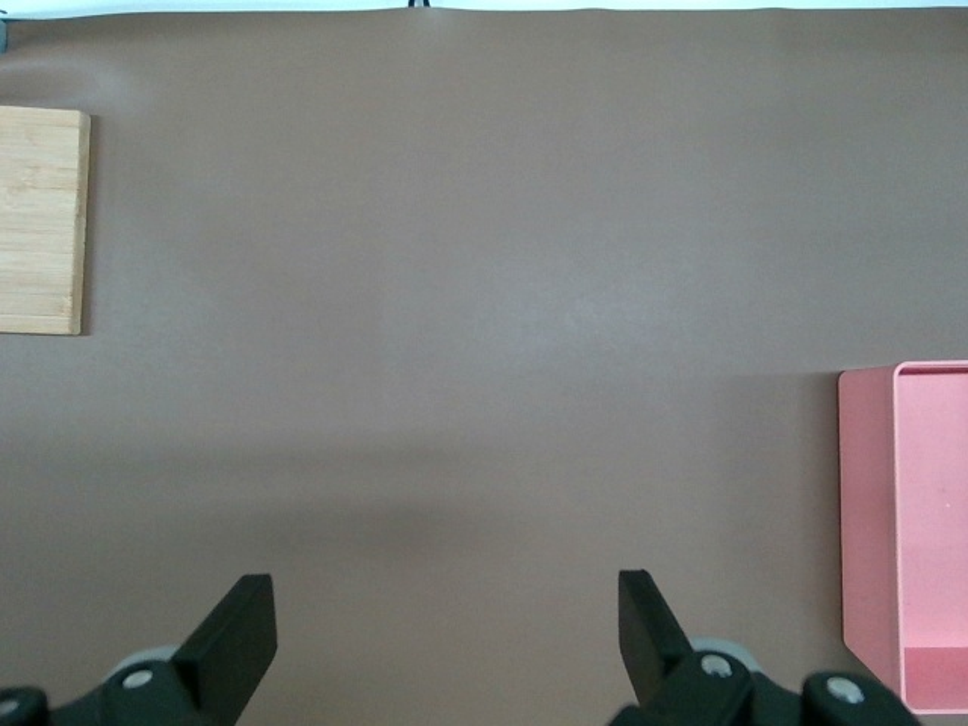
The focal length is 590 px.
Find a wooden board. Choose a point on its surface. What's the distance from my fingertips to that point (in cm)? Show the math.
Where the fingertips would meet: at (448, 578), depth: about 16.4 cm
Wooden board: at (41, 139), depth: about 61.5 cm
Forward = object depth - fingertip depth = 61.5 - 16.4 = 45.1 cm
Right of the fingertips: about -46.2 cm
Down from the fingertips: about -29.9 cm
Total distance = sqrt(forward^2 + right^2 + down^2) = sqrt(45.1^2 + (-46.2)^2 + (-29.9)^2) = 71.2 cm
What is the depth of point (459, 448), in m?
0.631
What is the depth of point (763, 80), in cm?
63.5
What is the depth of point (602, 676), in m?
0.629
